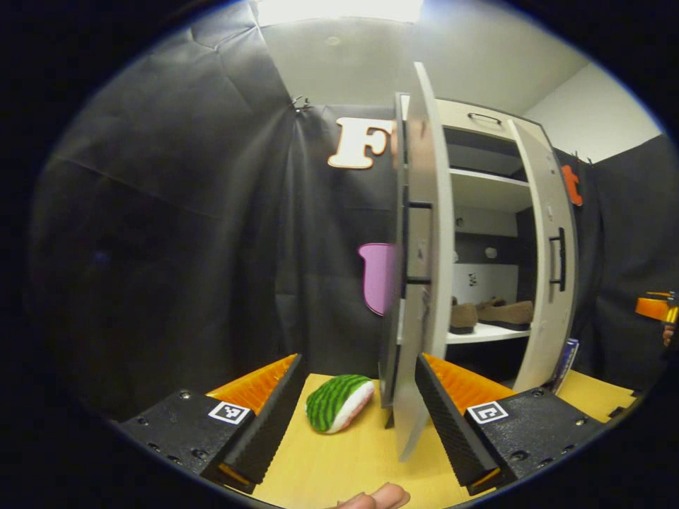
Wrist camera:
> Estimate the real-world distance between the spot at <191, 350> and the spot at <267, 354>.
~13.8 in.
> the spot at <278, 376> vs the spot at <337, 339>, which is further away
The spot at <337, 339>.
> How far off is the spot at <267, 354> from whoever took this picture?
~26.1 in.
